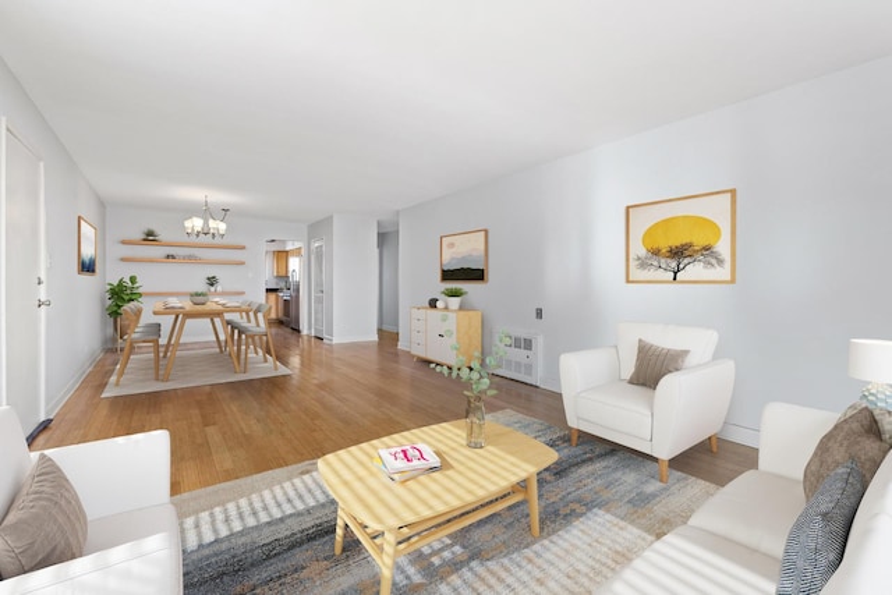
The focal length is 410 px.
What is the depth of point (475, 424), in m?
1.906
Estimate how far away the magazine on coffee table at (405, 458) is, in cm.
170.3
